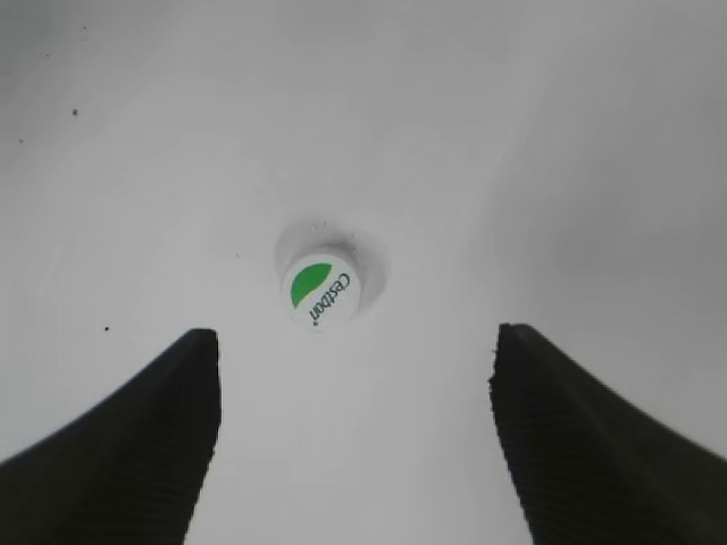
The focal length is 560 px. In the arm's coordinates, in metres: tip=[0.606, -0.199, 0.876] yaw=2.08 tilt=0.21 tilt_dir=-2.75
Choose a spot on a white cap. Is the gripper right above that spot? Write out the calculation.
White cap: pixel (322, 283)
Spot straight below the gripper: (350, 270)
Gap right in the picture ≈ -0.010 m
Gap up in the picture ≈ -0.004 m
Picture right, in the arm's axes = (cos(yaw), sin(yaw)) = (cos(2.08), sin(2.08)) = (-0.487, 0.873)
Picture up, in the arm's axes = (-sin(yaw), cos(yaw)) = (-0.873, -0.487)
Move = gap right × picture right + gap up × picture up = -0.010 × (-0.487, 0.873) + (-0.004) × (-0.873, -0.487) = (0.008, -0.007) m
New position = tip + move = (0.606, -0.199) + (0.008, -0.007) = (0.614, -0.206) m
Length of the move = √(0.008² + (-0.007)²) = 0.011 m
Lined up (within 0.02 m)? 0.011 < 0.02, so yes
